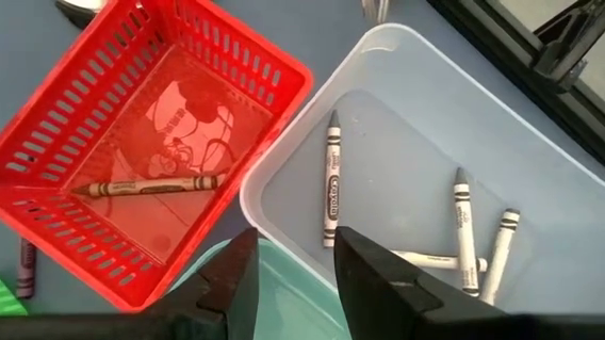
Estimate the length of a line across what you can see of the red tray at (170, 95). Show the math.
Physical size ~ 11.3 cm
Edges: (53, 69), (230, 201)
Size in pixels = sqrt((230 - 53)**2 + (201 - 69)**2) = 221 px
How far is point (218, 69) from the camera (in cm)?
22.6
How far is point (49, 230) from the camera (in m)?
0.178
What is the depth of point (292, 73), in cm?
18.2
